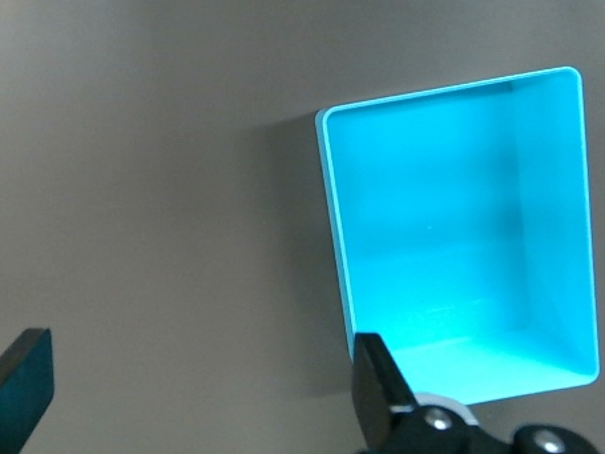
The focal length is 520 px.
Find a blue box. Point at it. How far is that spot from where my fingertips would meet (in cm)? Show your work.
Where the fingertips would meet: at (207, 344), depth ≈ 16.4 cm
Blue box: at (458, 193), depth ≈ 56.0 cm
Forward = object depth - fingertip depth = 56.0 - 16.4 = 39.6 cm
Right of the fingertips ≈ 24.7 cm
Down from the fingertips ≈ -1.9 cm
Total distance = √(forward² + right² + down²) = √(39.6² + 24.7² + (-1.9)²) = 46.7 cm
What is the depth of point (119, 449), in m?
0.583
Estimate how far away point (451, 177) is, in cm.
55.8
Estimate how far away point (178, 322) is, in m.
0.565
